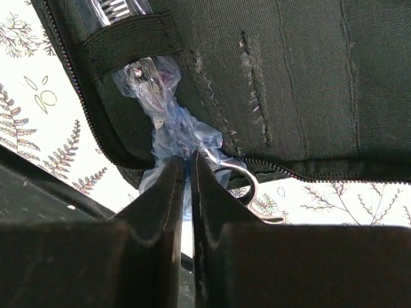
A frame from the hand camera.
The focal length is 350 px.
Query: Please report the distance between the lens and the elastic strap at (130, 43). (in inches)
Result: about 5.2 inches
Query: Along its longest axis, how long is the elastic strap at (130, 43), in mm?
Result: about 40 millimeters
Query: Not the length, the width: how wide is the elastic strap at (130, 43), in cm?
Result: about 1.5 centimeters
